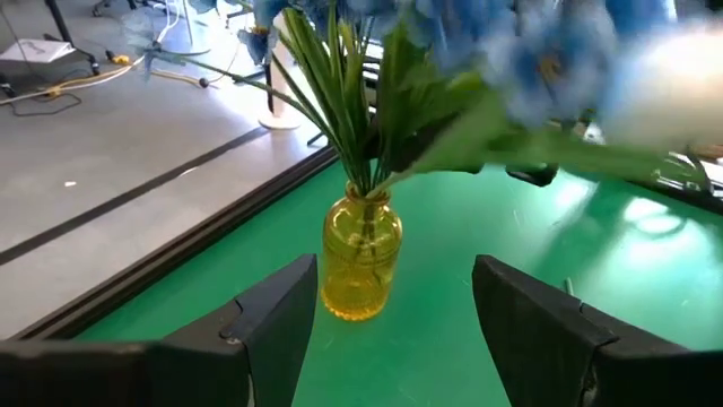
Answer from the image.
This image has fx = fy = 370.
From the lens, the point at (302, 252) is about 15.3 inches away.
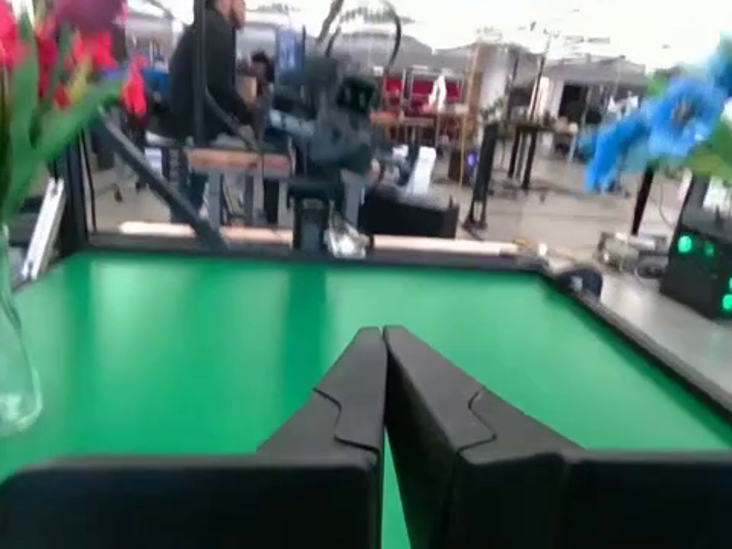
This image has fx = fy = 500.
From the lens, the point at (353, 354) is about 3.6 inches away.
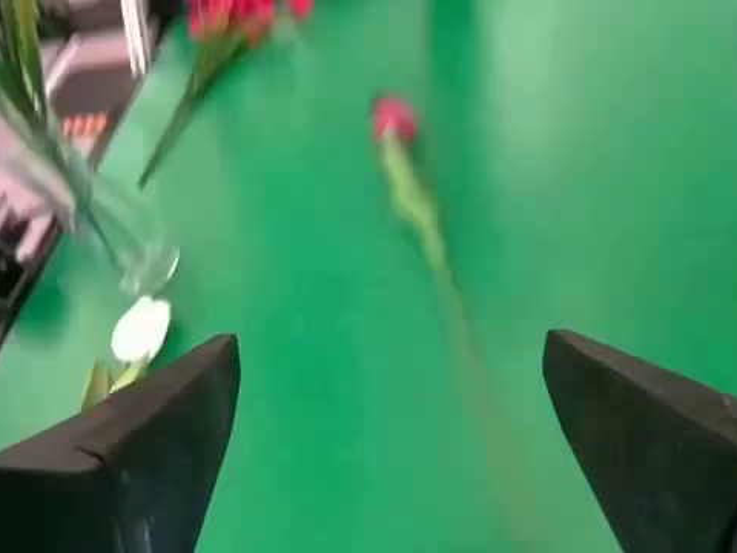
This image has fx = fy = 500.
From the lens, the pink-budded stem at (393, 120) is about 15.6 inches away.
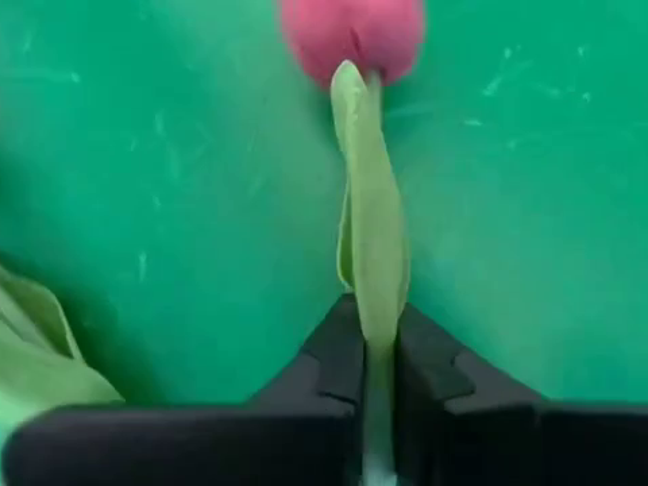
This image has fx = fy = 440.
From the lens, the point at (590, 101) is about 4.2 inches away.
